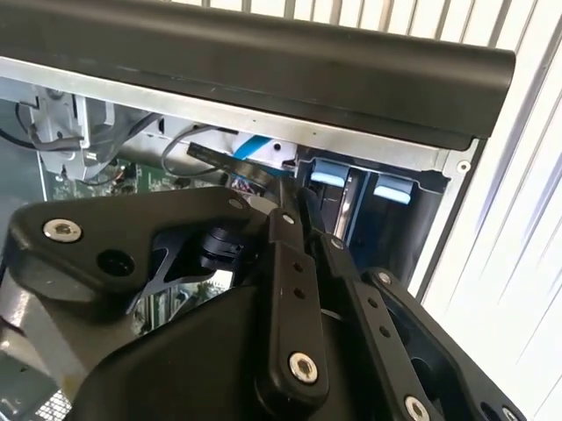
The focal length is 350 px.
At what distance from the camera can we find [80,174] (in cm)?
29.4

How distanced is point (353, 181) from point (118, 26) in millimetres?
136

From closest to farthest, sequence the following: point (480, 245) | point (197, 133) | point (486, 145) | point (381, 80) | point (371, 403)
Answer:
point (371, 403), point (381, 80), point (197, 133), point (486, 145), point (480, 245)

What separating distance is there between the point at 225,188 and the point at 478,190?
0.271 m

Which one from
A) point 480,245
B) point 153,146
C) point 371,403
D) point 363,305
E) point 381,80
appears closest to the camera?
point 371,403

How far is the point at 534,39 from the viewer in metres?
0.259

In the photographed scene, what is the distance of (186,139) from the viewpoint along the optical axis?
253 mm

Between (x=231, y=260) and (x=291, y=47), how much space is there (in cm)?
9.2

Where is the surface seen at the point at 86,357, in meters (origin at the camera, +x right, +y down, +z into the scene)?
(-0.034, 0.026, 0.060)

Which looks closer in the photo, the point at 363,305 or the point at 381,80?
the point at 363,305

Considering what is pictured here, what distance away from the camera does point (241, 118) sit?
15.9cm

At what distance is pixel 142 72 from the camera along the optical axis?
165 mm

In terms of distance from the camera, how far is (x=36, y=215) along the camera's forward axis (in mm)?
70

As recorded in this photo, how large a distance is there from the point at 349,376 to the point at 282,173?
0.573 ft

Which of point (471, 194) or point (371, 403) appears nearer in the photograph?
point (371, 403)

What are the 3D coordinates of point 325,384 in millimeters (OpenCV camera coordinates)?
(8, 32, 62)

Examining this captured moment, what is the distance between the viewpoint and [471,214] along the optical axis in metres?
0.318

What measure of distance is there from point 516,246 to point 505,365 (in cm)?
13.8

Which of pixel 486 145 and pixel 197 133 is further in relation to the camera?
pixel 486 145

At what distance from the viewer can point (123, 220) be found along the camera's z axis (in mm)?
81

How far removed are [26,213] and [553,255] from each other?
384 millimetres

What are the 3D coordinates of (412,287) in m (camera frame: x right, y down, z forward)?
(0.065, 0.038, 0.170)

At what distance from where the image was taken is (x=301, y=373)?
0.204 feet
